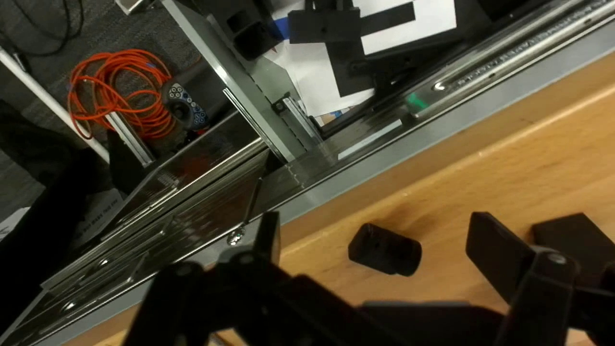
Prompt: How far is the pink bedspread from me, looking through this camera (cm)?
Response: Not visible.

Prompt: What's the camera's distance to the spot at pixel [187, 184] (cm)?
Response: 56.2 centimeters.

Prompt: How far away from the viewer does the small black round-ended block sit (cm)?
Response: 23.3 centimeters.

